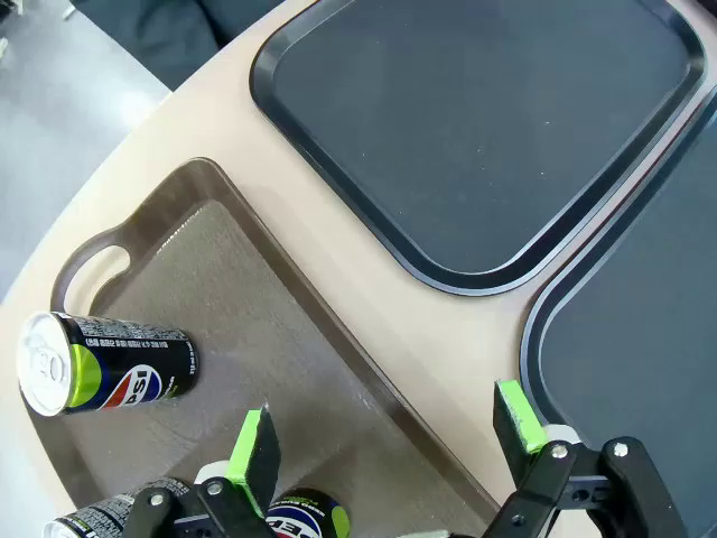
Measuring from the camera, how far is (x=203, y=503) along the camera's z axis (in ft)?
0.273

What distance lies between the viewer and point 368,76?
0.265 m

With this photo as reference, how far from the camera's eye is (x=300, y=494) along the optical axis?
0.748 ft

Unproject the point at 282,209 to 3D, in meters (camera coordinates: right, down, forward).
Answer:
(-0.057, -0.055, 0.265)

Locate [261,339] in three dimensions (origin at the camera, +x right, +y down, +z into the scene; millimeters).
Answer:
(-68, 32, 254)

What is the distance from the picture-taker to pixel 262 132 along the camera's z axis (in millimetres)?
274

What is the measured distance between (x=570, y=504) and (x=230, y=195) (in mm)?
262

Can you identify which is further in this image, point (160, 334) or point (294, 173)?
point (294, 173)

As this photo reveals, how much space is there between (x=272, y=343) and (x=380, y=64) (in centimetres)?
21.1

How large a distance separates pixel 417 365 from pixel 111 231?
0.237m

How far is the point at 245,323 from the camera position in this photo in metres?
0.257

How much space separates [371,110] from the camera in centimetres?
26.1

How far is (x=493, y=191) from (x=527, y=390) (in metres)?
0.126

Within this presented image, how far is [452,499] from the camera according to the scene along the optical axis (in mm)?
227

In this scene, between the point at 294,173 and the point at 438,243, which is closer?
the point at 438,243

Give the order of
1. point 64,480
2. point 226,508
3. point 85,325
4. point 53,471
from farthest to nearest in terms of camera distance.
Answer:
point 53,471
point 64,480
point 85,325
point 226,508

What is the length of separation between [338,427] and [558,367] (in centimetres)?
14.1

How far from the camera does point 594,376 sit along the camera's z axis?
0.222m

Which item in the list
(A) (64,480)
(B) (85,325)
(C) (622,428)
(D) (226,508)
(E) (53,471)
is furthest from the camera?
(E) (53,471)

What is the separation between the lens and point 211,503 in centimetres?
8.2

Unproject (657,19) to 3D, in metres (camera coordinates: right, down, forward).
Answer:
(0.263, -0.245, 0.236)

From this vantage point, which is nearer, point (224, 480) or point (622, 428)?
point (224, 480)

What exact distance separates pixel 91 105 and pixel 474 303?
136.0 centimetres
